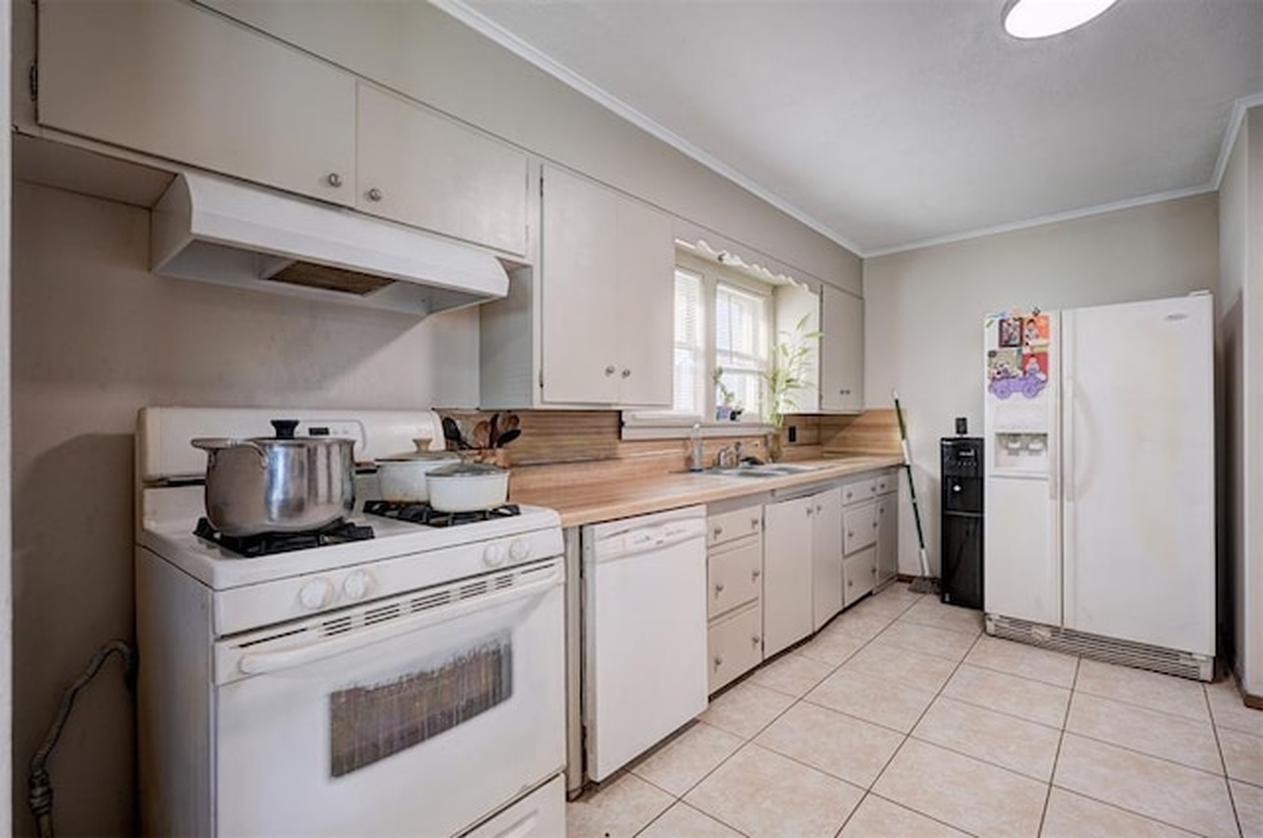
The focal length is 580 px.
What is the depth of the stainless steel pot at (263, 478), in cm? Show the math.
Edge pixels: (191, 443), (355, 443)
Actual size ≈ 32.8 cm
Size in pixels = 355 - 191 = 164 px
Distance = focal length · actual size / size in pixels = 580 · 32.8 / 164 = 116.0 cm
